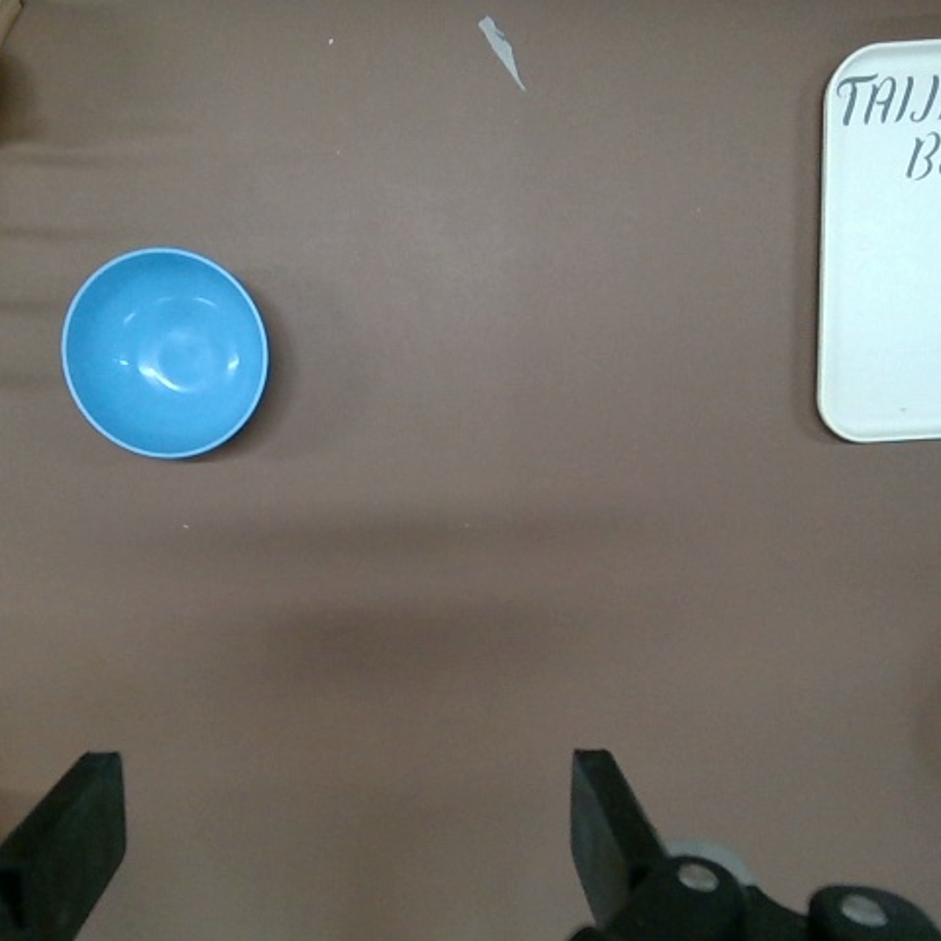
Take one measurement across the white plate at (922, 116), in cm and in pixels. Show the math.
True span ≈ 26.6 cm
Edge pixels: (918, 42), (918, 438)
Span in the image = 438 - 42 = 396 px
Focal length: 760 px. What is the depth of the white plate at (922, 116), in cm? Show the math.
Depth = focal length × true span / span in the image = 760 × 26.6 / 396 = 51.1 cm
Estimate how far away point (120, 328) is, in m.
0.518
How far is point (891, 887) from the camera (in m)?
0.595
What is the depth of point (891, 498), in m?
0.551
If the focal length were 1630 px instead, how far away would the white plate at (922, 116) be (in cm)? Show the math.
Depth = focal length × true span / span in the image = 1630 × 26.6 / 396 = 109.5 cm
